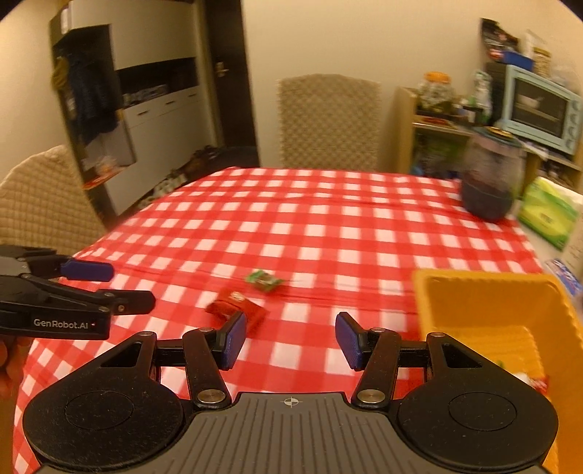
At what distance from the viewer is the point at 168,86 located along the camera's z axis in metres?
2.250

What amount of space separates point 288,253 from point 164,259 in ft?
0.634

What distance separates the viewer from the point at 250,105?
273.0 centimetres

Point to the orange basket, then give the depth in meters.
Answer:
(502, 302), 0.234 meters

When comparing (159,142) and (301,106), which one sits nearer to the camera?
(301,106)

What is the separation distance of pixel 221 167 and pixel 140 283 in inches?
100.83

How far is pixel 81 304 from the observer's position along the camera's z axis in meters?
0.122

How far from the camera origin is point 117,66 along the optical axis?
146.3 centimetres

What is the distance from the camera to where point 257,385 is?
0.780ft

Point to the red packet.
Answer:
(237,308)

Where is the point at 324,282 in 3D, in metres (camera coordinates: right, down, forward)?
(0.043, 0.038, 0.334)

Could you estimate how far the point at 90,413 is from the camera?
4.1 centimetres

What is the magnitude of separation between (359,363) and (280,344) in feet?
0.631

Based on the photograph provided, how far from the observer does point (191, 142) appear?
104.70 inches

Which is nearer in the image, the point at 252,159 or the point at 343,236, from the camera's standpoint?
the point at 343,236

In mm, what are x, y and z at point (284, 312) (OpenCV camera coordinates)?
(-6, 69, 304)

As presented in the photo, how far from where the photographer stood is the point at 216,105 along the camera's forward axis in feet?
9.205

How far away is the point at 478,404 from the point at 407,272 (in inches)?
12.21

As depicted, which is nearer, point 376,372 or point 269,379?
point 376,372

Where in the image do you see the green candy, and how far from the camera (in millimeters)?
(263, 279), 328 millimeters
